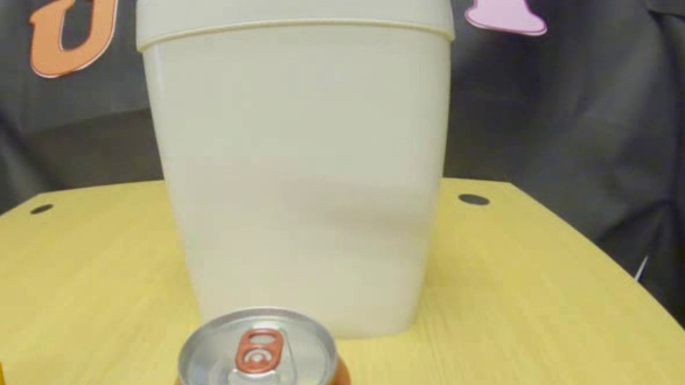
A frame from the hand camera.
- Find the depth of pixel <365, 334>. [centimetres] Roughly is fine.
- Pixel <365, 334> appears at a camera distance of 28 centimetres.
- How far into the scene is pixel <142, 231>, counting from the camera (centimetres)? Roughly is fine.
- The distance from the camera to pixel <142, 231> is 48 centimetres.
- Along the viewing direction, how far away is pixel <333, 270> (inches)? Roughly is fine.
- Measured from the camera, pixel <333, 270> is 10 inches away.
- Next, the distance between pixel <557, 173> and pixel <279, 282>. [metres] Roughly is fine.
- The straight-line distance between pixel <557, 173> and pixel <279, 282> is 0.72 metres.
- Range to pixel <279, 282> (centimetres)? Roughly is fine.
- Pixel <279, 282> is at a depth of 26 centimetres.
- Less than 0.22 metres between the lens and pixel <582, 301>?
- no
